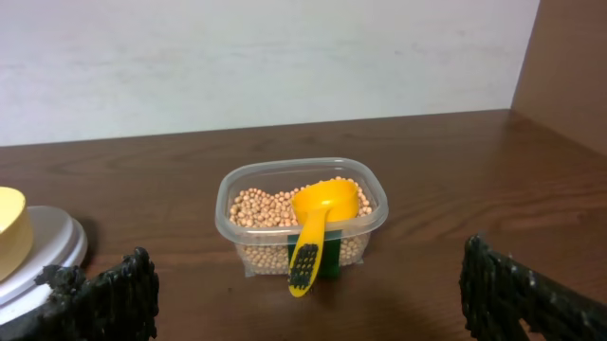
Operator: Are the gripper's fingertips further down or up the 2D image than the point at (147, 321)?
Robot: Up
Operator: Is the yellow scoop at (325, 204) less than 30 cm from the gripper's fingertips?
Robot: Yep
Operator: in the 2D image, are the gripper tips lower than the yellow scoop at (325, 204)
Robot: Yep
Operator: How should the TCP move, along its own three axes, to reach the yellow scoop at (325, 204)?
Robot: Right: 2.2 cm, down: 7.4 cm and forward: 16.9 cm
